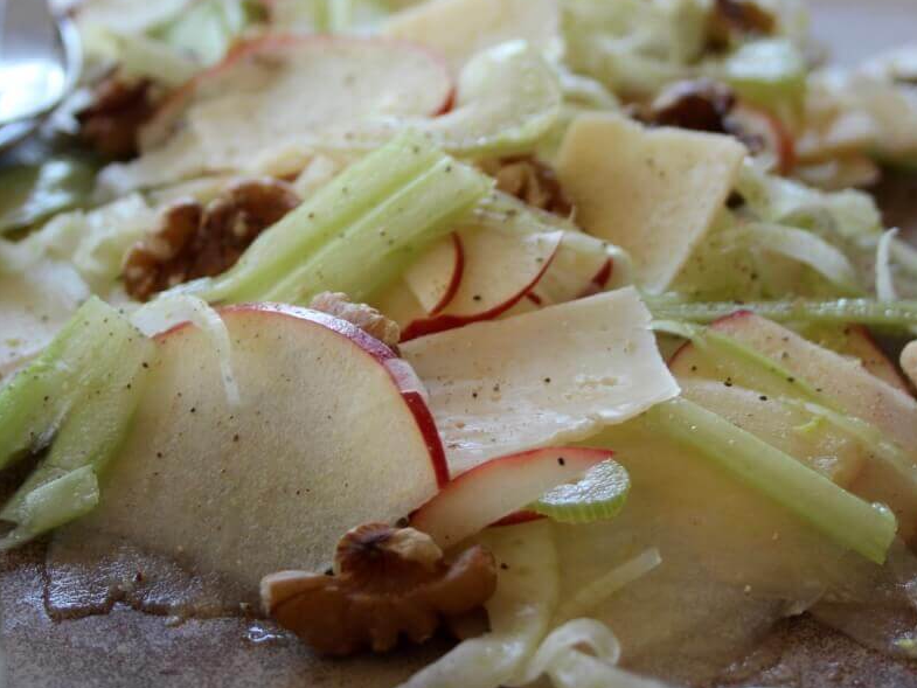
How far does the shaved parmesan at (x=540, y=377) lie from the point of view of this shot? -> 10.8 inches
Report the depth value at the walnut piece at (x=379, y=590). -> 9.9 inches
At what distance from the camera does the celery rib at (x=779, y=477) appear? -> 10.5 inches
